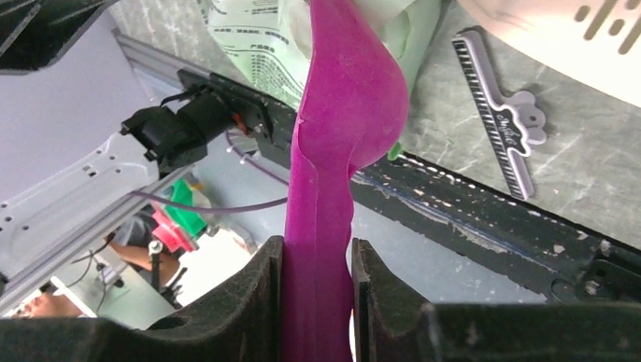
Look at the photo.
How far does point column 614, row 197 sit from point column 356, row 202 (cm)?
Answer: 31.2 cm
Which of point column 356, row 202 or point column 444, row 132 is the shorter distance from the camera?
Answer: point column 444, row 132
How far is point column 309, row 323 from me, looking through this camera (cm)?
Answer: 11.8 cm
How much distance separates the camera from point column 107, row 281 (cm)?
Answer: 103.4 cm
